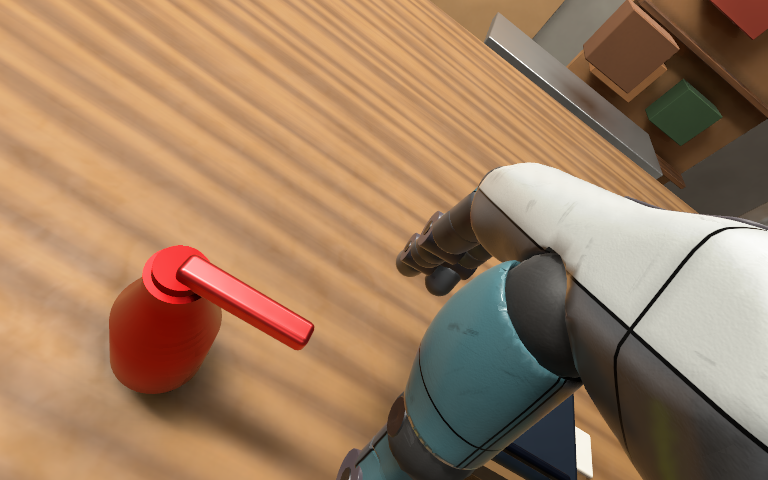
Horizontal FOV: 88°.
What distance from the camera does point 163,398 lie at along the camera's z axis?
29.7 centimetres

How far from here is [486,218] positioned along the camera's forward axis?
0.439 ft

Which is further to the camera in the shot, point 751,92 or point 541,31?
point 541,31

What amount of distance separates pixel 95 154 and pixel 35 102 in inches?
2.89

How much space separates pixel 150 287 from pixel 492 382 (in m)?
0.189

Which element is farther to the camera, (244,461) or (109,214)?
(109,214)

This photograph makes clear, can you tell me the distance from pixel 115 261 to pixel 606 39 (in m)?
1.651

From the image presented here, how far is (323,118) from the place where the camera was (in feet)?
1.869

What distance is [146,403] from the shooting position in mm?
290

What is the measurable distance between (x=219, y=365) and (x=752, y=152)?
4105mm

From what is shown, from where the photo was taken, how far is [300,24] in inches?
26.59

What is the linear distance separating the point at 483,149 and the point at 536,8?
2656 mm

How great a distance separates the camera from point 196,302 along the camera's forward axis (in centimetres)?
22.1

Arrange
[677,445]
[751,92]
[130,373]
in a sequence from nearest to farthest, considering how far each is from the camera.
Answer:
[677,445] → [130,373] → [751,92]

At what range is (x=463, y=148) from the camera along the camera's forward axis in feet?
2.374

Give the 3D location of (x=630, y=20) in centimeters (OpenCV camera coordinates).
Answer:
(84.2, -75.0, 135.1)

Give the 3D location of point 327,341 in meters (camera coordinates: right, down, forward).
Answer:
(-0.055, 0.099, 0.387)

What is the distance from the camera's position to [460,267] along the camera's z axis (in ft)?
0.810

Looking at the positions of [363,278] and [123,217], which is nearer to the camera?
[123,217]

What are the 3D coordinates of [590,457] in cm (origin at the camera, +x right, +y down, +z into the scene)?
(24.2, 25.5, 46.4)

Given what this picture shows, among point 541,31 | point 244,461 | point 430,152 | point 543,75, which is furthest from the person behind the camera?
point 541,31

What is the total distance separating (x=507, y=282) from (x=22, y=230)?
37.9 cm

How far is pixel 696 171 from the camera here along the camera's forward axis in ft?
10.701
